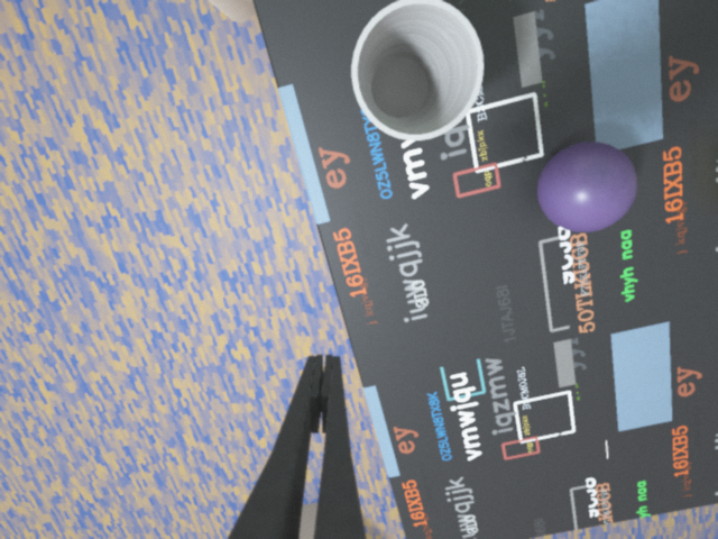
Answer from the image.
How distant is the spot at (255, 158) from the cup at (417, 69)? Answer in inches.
39.1
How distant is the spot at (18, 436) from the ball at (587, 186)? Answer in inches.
76.5
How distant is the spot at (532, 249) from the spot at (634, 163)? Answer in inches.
4.1
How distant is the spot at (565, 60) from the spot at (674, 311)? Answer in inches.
9.6
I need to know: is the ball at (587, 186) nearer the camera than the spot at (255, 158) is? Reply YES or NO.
YES.
